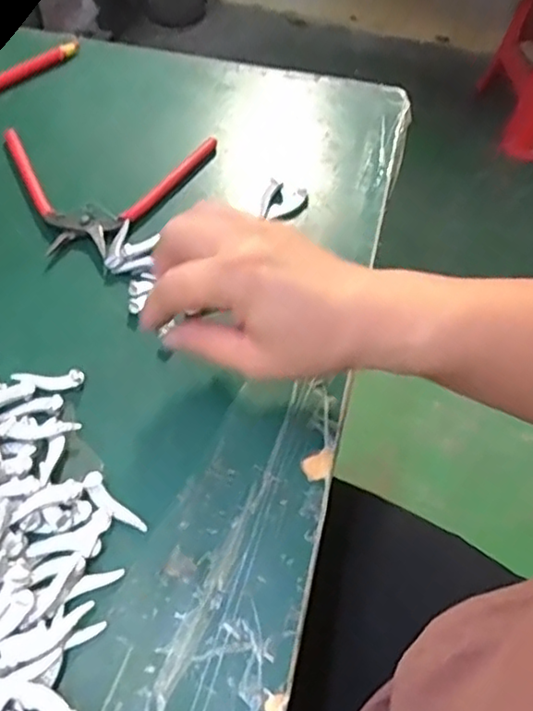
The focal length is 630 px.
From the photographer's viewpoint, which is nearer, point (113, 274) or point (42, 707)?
point (42, 707)

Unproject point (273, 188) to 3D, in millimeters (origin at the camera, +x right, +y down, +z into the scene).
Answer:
(5, -116, 439)

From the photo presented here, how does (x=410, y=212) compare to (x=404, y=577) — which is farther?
(x=410, y=212)

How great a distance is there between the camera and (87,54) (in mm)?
537

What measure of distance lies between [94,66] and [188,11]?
165.8cm

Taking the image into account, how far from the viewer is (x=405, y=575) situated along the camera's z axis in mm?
444

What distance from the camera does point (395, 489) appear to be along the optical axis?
107.8 centimetres

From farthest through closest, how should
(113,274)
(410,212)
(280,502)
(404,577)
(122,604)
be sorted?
(410,212) → (404,577) → (113,274) → (280,502) → (122,604)

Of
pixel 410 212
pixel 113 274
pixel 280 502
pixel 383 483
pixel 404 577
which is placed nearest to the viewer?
pixel 280 502

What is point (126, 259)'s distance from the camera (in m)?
0.395

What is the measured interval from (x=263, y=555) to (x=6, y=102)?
0.402 m

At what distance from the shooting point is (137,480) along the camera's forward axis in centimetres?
31.3

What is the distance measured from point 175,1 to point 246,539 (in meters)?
2.024

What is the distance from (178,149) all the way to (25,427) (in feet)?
0.819

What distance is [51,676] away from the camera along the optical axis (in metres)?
0.256

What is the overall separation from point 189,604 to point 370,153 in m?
0.343

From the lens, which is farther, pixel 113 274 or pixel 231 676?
pixel 113 274

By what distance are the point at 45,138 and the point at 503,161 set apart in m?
1.497

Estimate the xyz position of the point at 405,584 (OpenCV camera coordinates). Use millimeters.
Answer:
(99, 163, 441)

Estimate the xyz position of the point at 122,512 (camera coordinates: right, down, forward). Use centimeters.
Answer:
(-7.0, 7.6, 30.3)

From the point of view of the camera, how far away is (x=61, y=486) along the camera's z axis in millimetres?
305

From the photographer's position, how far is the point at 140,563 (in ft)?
0.952

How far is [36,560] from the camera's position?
286 millimetres
